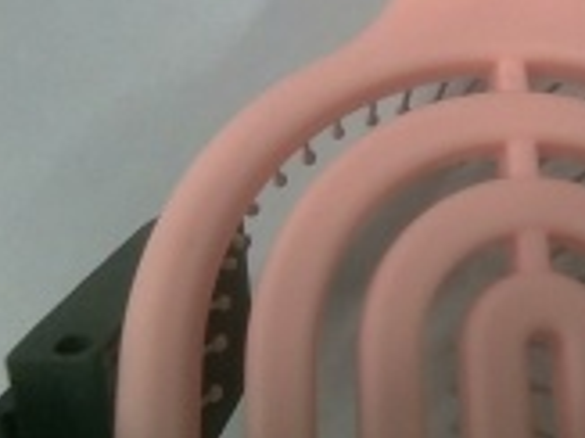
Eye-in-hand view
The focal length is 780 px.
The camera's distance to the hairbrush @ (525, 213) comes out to 6.6 cm.
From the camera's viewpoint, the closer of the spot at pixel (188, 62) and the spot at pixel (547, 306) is the spot at pixel (547, 306).
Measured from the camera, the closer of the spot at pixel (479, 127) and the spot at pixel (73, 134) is the spot at pixel (479, 127).
